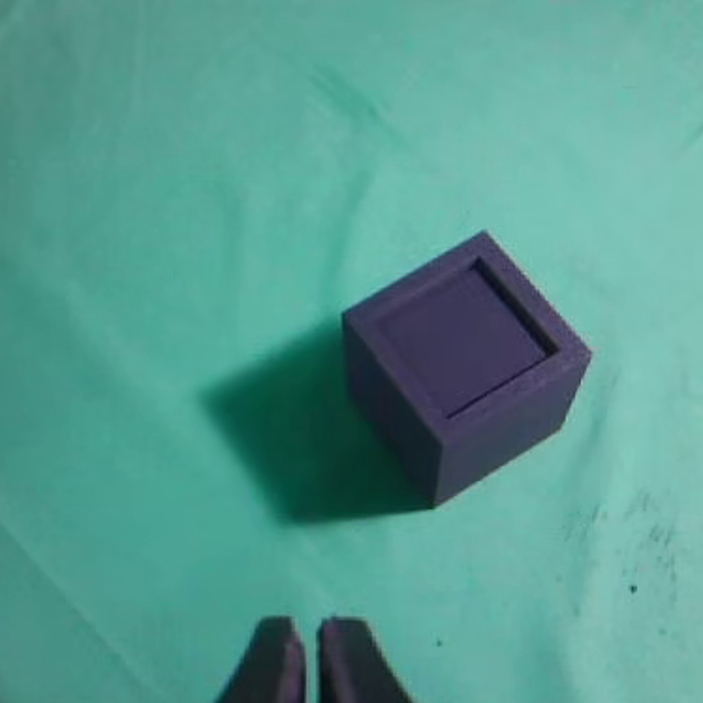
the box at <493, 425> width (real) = 0.106 meters
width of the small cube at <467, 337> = 0.106 meters
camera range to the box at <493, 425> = 0.417 meters
